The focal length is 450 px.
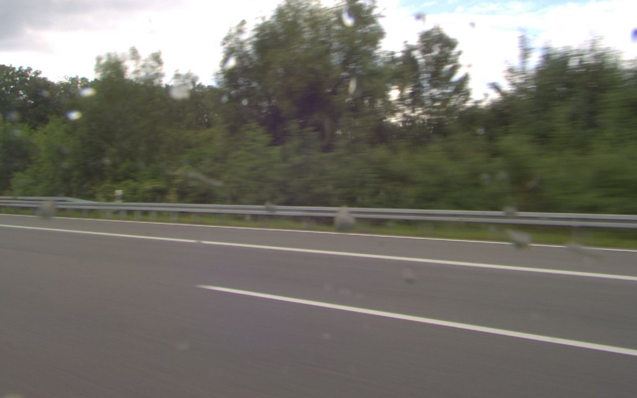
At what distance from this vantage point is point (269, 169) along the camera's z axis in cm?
2015

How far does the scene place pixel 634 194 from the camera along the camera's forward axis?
1395 cm

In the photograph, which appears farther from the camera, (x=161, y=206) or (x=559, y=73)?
(x=559, y=73)

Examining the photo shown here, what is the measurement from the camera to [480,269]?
323 inches

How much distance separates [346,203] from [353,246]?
6427mm

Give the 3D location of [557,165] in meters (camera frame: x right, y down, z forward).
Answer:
(8.34, -1.14, 16.23)

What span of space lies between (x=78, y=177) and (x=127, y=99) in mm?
5227

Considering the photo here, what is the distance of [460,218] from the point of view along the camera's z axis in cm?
1323

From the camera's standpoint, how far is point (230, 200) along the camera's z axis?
20.3 metres

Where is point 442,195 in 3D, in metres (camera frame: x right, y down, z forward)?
(4.37, -0.15, 16.22)

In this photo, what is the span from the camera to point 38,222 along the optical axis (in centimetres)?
1676

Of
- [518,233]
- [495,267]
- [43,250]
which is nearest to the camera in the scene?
[495,267]

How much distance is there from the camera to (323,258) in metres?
9.10

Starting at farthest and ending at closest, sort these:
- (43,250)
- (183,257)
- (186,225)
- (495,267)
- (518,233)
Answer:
1. (186,225)
2. (518,233)
3. (43,250)
4. (183,257)
5. (495,267)

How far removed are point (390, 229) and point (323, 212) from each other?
2318mm

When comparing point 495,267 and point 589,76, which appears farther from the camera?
point 589,76

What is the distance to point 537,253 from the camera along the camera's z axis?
10.2m

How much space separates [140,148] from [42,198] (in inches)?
300

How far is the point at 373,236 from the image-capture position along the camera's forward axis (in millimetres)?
13067

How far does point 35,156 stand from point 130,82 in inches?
367

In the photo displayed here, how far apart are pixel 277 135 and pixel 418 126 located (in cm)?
988

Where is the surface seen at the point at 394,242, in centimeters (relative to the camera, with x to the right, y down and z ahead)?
(195, 109, 1179)

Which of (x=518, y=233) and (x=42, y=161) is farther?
(x=42, y=161)
